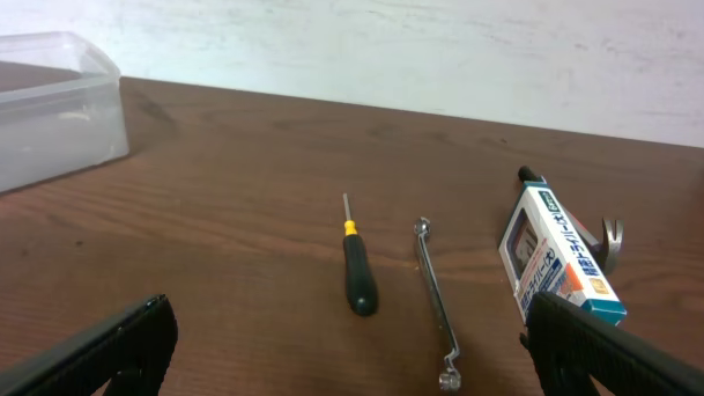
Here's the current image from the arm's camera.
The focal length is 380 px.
<question>A crop window starts centred on the image; to bring it closer to the container at (50, 112), should it slide right or left?
[A] left
[B] right</question>
<answer>[A] left</answer>
<question>If someone blew on the box at (550, 264) from the side facing away from the middle of the photo, which way would it drift in the image, right or left?
[A] left
[B] right</question>
<answer>[A] left</answer>
